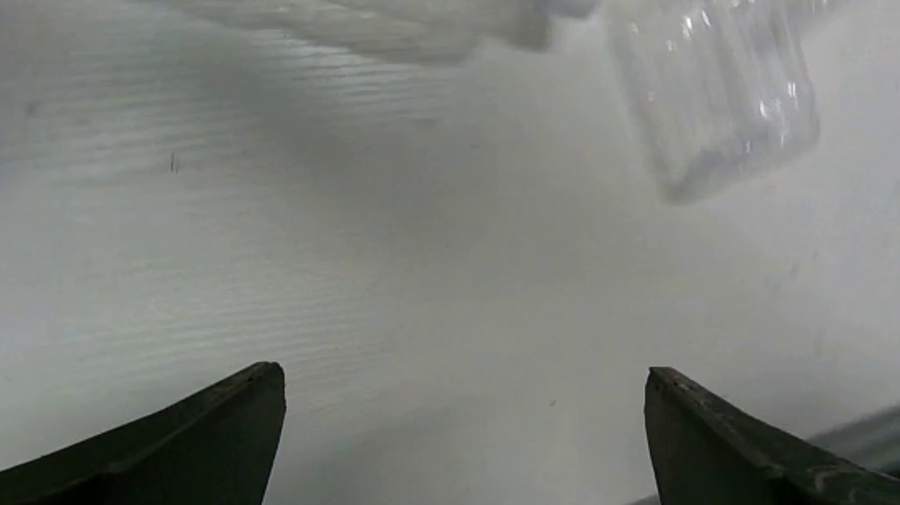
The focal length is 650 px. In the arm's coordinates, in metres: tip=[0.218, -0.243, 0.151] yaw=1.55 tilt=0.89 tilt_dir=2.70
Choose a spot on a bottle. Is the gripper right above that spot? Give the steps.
Bottle: pixel (703, 38)
Where the gripper would land: (328, 319)
Offset right in the picture ≈ 0.194 m
Offset up in the picture ≈ 0.138 m
Picture right, in the arm's axes = (cos(yaw), sin(yaw)) = (cos(1.55), sin(1.55)) = (0.021, 1.000)
Picture up, in the arm's axes = (-sin(yaw), cos(yaw)) = (-1.000, 0.021)
Move = offset right · picture right + offset up · picture up = 0.194 · (0.021, 1.000) + 0.138 · (-1.000, 0.021) = (-0.134, 0.197) m
Goal = tip + move = (0.218, -0.243) + (-0.134, 0.197) = (0.084, -0.046) m
Length of the move = √((-0.134)² + 0.197²) = 0.238 m
Lined up (within 0.02 m)? 0.238 ≥ 0.02, so no
